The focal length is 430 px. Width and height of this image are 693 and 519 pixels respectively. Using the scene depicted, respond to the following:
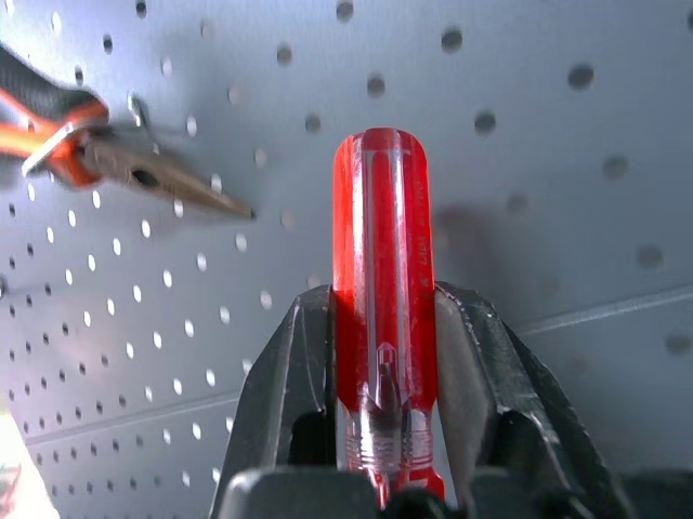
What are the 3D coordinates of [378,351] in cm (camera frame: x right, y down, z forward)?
(0.6, 1.9, 8.8)

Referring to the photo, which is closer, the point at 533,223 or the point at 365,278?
the point at 365,278

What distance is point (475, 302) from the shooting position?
0.09 metres

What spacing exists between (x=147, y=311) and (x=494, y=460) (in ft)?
0.61

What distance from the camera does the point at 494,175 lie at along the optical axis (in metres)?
0.12

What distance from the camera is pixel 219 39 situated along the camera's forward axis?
0.15m

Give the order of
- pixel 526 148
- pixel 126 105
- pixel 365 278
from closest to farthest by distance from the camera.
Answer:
pixel 365 278, pixel 526 148, pixel 126 105

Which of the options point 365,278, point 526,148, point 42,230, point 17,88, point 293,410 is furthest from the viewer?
point 42,230

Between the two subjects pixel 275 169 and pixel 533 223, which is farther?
pixel 275 169

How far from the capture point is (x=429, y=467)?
87mm

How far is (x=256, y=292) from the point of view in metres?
0.17

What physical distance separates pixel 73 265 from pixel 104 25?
0.398 feet

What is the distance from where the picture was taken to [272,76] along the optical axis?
14.7cm

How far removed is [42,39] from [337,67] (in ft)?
0.50

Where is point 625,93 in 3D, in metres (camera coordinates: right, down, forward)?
(0.069, -0.042, 0.104)

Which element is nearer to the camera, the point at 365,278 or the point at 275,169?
the point at 365,278

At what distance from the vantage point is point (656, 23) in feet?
0.32

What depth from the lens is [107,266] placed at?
8.37 inches

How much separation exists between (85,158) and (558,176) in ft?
0.51

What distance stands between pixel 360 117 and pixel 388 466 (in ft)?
0.33

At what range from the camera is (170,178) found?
0.508ft

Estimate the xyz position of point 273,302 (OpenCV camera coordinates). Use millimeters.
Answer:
(-29, 16, 169)
